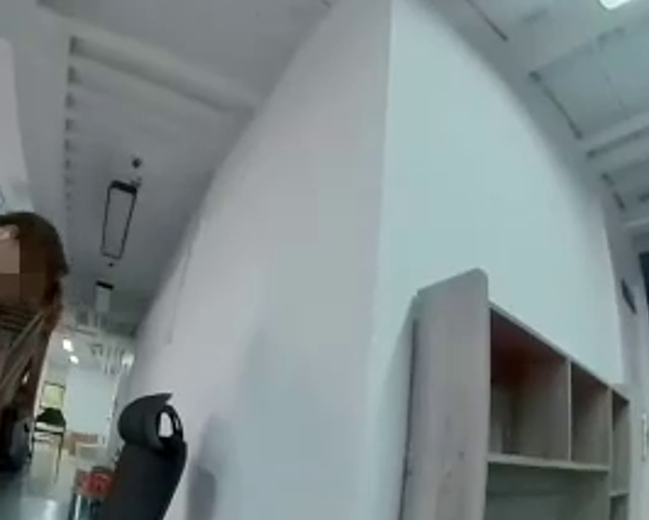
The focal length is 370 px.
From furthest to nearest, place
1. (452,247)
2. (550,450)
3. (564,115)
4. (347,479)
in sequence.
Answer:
(564,115) → (452,247) → (550,450) → (347,479)

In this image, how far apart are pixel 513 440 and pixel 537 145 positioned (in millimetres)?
1163

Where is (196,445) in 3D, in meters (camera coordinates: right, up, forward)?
(-0.432, -0.589, 1.059)

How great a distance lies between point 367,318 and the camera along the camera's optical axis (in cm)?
55.0

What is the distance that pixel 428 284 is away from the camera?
0.637 m

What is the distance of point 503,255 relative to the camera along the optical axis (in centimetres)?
84.7

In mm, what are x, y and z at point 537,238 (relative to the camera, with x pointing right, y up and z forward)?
(617, 92, 1026)

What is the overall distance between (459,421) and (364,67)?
2.876ft

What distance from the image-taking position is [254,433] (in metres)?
0.733

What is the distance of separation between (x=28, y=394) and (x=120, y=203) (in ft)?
9.056

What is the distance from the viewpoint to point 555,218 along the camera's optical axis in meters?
1.184

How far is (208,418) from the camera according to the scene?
41.00 inches

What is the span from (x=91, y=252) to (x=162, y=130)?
206.8 cm

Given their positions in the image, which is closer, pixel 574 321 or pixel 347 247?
pixel 347 247

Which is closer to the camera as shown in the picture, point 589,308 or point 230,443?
point 230,443

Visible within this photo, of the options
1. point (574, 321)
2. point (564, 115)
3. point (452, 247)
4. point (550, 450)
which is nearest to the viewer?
point (550, 450)

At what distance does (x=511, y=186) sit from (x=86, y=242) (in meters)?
3.848

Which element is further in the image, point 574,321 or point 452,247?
point 574,321

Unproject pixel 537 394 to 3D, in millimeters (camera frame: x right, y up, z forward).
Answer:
(418, -236, 619)

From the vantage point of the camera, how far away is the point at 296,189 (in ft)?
3.414

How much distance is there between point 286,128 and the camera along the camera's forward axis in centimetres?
138.9

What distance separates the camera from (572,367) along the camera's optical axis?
660 millimetres

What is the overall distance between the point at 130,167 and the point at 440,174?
8.278 ft
